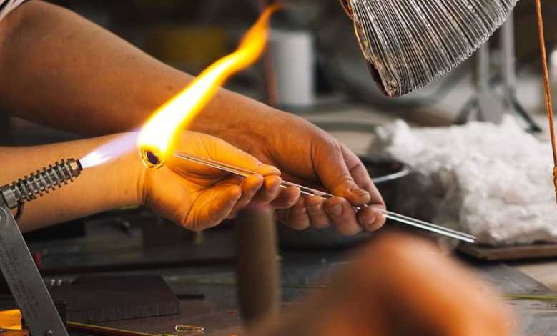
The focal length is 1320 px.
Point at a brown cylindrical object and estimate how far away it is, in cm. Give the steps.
Location: (257, 265)
Edges: (254, 209), (259, 318)
Span in pixels = √((259 - 254)² + (318 - 209)²) = 109 px
Real span ≈ 9.0 cm
Distance from the camera = focal length · real span / span in pixels = 1320 · 9.0 / 109 = 109.0 cm
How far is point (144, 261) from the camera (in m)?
2.008
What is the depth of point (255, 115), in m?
1.870
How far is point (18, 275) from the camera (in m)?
1.487
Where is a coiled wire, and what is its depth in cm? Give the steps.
Location: (45, 180)
Edges: (14, 194), (79, 165)
Span in pixels = √((79 - 14)² + (194 - 165)²) = 71 px
Real span ≈ 7.8 cm
Distance from the camera = focal length · real span / span in pixels = 1320 · 7.8 / 71 = 145.0 cm
